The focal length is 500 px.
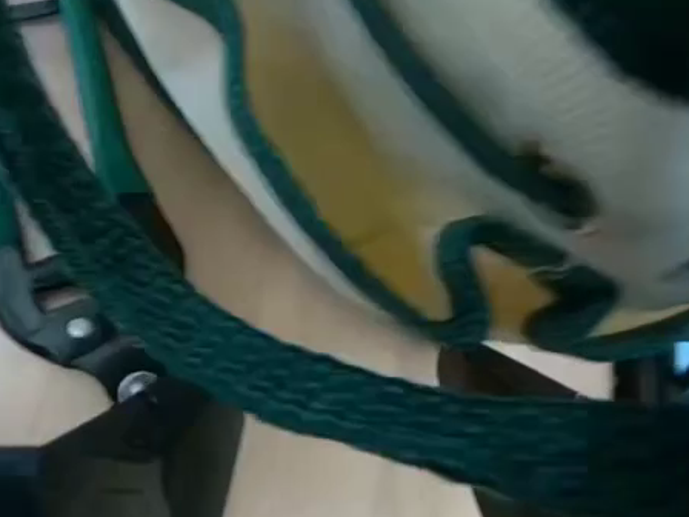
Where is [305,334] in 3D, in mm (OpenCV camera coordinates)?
(-12, 23, 151)

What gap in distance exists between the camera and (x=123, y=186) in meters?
0.13

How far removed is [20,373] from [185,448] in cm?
8.0

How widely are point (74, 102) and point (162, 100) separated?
25 mm

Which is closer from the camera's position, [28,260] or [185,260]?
[28,260]

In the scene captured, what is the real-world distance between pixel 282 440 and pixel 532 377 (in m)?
0.08

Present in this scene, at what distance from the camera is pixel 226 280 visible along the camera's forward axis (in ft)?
0.47

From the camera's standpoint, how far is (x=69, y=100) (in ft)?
0.44

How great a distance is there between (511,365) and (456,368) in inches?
0.45

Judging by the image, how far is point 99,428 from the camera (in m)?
0.06

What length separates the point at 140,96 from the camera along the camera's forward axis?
0.15m

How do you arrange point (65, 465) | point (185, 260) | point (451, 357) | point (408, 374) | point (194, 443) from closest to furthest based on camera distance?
point (65, 465), point (194, 443), point (451, 357), point (185, 260), point (408, 374)

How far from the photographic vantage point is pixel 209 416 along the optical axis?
73mm

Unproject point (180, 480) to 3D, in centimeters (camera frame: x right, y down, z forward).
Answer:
(-2.1, 2.8, 6.1)

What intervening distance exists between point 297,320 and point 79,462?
112 mm

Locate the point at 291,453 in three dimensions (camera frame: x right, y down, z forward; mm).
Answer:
(-15, 55, 140)

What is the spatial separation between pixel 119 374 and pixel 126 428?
6.8 cm

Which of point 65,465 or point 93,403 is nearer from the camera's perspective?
point 65,465

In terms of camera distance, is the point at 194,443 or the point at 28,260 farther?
the point at 28,260

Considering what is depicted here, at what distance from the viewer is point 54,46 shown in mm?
137

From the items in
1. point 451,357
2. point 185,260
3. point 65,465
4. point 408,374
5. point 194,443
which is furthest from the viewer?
point 408,374

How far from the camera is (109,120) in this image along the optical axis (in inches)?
5.18

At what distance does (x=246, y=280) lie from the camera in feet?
0.48
